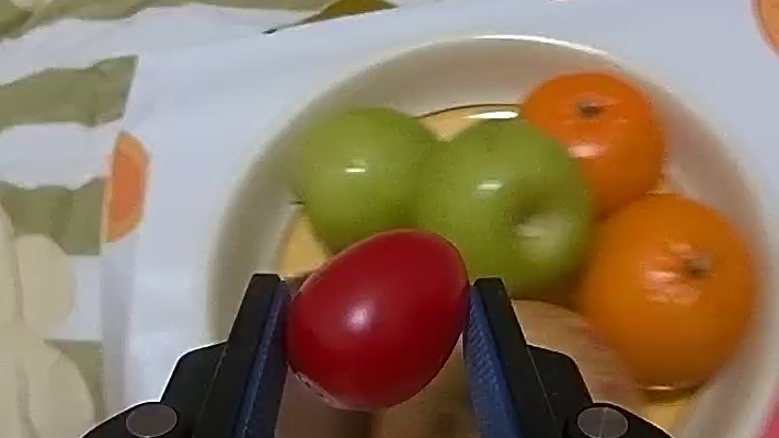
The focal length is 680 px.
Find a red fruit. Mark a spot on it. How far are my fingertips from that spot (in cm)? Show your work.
Where the fingertips would meet: pixel (376, 300), depth ≈ 13.1 cm
Red fruit: pixel (373, 325), depth ≈ 10.3 cm
Ahead = object depth - fingertip depth = 10.3 - 13.1 = -2.8 cm
Right of the fingertips ≈ 0.0 cm
Down from the fingertips ≈ -0.3 cm
Total distance = sqrt(ahead^2 + right^2 + down^2) = sqrt((-2.8)^2 + 0.0^2 + (-0.3)^2) = 2.8 cm
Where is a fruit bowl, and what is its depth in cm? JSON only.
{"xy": [451, 83], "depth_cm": 27.0}
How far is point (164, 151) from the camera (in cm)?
29.4
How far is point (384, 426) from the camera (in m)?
0.161
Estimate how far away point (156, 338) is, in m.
0.236
